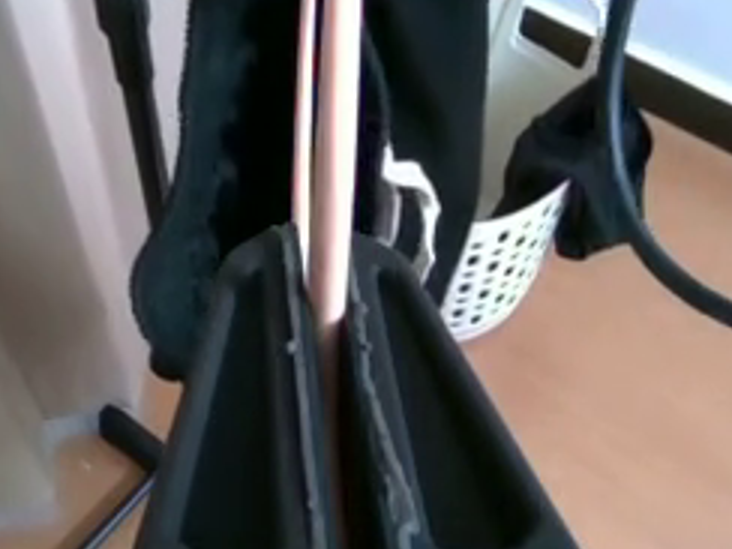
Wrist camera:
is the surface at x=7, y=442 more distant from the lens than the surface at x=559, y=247 No
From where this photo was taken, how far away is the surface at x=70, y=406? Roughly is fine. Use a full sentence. The range from the camera to the surface at x=70, y=406 is 1.3 metres.
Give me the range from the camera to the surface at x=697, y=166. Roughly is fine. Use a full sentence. The surface at x=697, y=166 sits 1.7 metres from the camera.
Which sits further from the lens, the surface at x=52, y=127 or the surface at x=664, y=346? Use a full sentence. Of the surface at x=664, y=346 and the surface at x=52, y=127, the more remote from the camera is the surface at x=664, y=346.
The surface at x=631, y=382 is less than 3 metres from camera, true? Yes
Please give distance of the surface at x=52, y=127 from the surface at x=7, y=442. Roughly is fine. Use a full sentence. Measured point to point, the surface at x=52, y=127 and the surface at x=7, y=442 are 0.4 metres apart.
